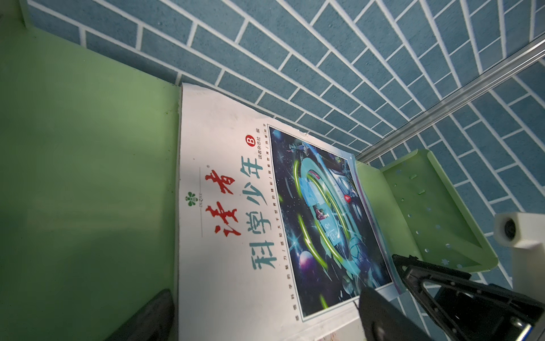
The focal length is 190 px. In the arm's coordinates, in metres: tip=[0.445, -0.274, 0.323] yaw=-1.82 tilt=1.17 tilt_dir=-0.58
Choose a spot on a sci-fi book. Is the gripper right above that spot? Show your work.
Sci-fi book: at (282, 252)
Where the gripper would land: (237, 302)
Gap right in the picture ≈ 0.038 m
Gap up in the picture ≈ 0.033 m
Picture right, in the arm's axes = (cos(yaw), sin(yaw)) = (cos(-1.82), sin(-1.82)) = (-0.247, -0.969)
Picture up, in the arm's axes = (-sin(yaw), cos(yaw)) = (0.969, -0.247)
Move = gap right · picture right + gap up · picture up = 0.038 · (-0.247, -0.969) + 0.033 · (0.969, -0.247) = (0.023, -0.045) m
Target = tip + move = (0.445, -0.274) + (0.023, -0.045) = (0.468, -0.319) m
Length of the move = √(0.023² + (-0.045)²) = 0.051 m
Lined up (within 0.02 m)? 0.051 ≥ 0.02, so no
